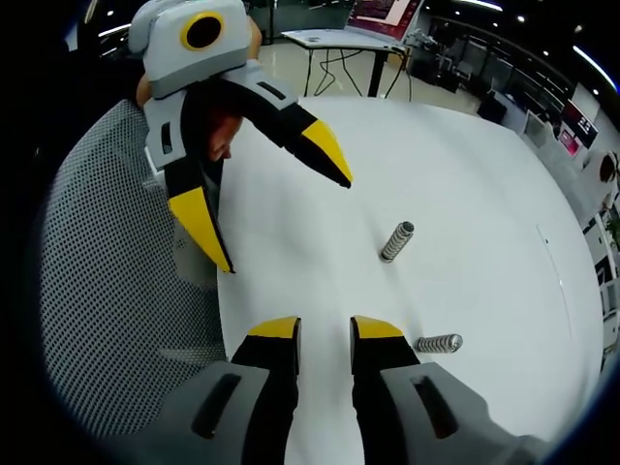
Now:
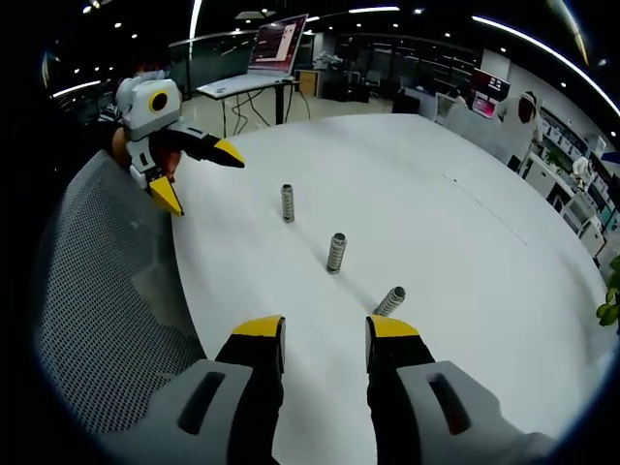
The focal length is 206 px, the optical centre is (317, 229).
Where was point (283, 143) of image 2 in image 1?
[385, 125]
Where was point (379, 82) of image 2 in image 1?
[469, 76]
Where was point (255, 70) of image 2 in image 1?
[355, 28]
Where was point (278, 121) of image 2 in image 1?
[371, 92]
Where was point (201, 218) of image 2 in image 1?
[264, 213]
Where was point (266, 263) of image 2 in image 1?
[348, 322]
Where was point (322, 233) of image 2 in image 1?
[424, 291]
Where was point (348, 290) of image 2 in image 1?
hidden
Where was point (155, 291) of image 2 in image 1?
[185, 310]
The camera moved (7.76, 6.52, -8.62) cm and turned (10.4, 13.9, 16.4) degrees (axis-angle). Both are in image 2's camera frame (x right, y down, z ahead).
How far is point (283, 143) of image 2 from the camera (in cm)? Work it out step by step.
In image 1: (385, 125)
Lens distortion: too large to triangulate
Depth by eye: about 49.4 cm
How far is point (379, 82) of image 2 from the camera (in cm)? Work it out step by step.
In image 1: (469, 76)
Lens distortion: too large to triangulate
Depth by eye: about 377.9 cm
